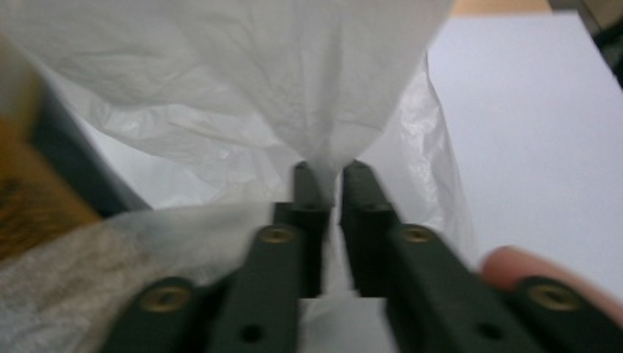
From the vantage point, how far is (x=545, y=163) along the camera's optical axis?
16.4cm

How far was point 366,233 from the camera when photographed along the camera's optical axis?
3.01 inches

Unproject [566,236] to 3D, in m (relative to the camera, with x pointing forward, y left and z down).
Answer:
(0.141, -0.114, 0.027)

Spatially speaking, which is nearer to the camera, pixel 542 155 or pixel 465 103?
pixel 542 155

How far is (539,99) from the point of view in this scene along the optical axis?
0.192 metres

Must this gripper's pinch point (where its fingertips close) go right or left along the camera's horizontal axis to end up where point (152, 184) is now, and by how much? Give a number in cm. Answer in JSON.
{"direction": "left", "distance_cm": 10.3}

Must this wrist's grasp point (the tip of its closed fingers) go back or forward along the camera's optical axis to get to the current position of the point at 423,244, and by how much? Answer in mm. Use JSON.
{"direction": "back", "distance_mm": 46}

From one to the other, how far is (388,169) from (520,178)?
66 mm

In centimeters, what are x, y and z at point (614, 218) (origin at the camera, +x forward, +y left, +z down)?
(14.2, -13.6, 1.9)

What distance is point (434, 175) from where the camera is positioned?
169mm

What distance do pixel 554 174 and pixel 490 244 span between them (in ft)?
0.181

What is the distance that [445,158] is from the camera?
0.573 ft

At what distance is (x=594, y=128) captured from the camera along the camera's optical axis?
17.3cm

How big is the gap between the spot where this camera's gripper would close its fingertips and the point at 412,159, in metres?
0.081

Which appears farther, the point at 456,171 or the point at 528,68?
the point at 528,68

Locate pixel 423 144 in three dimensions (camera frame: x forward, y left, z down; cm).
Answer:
(18.2, -6.4, -1.8)

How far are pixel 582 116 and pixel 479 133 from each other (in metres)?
0.057

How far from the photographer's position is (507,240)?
14.4 centimetres

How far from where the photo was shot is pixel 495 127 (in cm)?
18.4

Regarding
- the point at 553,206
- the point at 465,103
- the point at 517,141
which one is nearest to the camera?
the point at 553,206

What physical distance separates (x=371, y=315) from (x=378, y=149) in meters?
0.090

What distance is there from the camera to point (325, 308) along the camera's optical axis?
137 millimetres

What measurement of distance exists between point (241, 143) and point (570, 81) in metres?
0.205

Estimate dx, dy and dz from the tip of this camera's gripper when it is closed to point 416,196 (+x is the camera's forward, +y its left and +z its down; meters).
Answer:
(0.051, -0.045, 0.004)

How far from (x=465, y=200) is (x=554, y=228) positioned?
0.127 ft

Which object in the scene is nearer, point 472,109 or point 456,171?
point 456,171

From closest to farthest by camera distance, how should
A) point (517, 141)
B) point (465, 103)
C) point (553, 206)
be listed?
point (553, 206) → point (517, 141) → point (465, 103)
